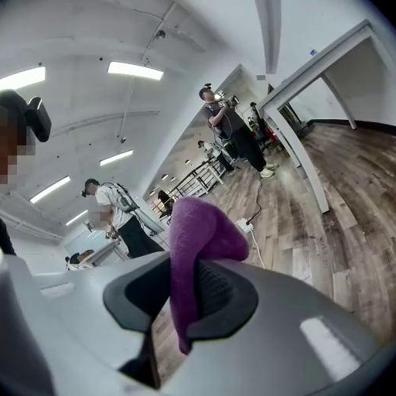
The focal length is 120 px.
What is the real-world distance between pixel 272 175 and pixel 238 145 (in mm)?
652

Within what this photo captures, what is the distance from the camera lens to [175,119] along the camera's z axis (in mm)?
3336

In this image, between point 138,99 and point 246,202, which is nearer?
point 246,202

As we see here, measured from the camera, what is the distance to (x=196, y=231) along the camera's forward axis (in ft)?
0.333

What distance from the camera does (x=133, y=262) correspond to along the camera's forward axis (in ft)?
0.235

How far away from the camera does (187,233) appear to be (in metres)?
0.100

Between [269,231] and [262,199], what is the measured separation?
0.532m

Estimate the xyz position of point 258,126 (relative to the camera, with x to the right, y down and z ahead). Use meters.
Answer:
(1.626, -1.846, 2.648)

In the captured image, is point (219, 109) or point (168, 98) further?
point (168, 98)

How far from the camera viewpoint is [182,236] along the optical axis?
0.099 m

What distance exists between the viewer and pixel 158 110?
10.948ft

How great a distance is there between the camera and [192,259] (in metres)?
0.096

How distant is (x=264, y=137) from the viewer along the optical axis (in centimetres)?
275.1

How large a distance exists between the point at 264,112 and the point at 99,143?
421.3cm

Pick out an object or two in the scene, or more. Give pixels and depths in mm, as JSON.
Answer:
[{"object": "cloth", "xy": [196, 246], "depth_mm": 99}]

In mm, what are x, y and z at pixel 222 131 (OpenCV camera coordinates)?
(385, -997, 1636)

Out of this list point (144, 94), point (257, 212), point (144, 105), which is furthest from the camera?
point (144, 105)

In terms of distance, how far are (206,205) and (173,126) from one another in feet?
13.925
